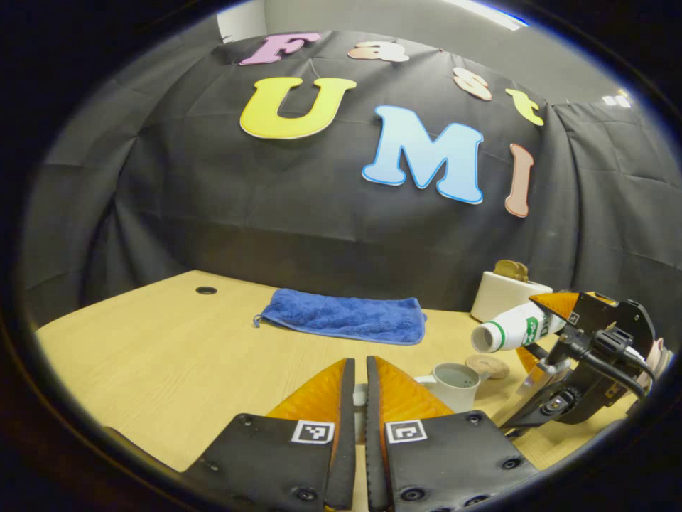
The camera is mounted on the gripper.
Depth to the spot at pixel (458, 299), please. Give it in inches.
26.7 in or so.
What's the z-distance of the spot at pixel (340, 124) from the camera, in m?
Roughly 0.608 m from the viewpoint.
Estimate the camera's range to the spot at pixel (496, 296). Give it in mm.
About 551 mm.
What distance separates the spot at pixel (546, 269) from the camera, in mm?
The depth is 627 mm.
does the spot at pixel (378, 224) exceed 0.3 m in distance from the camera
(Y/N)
Y
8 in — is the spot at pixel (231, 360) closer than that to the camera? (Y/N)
N
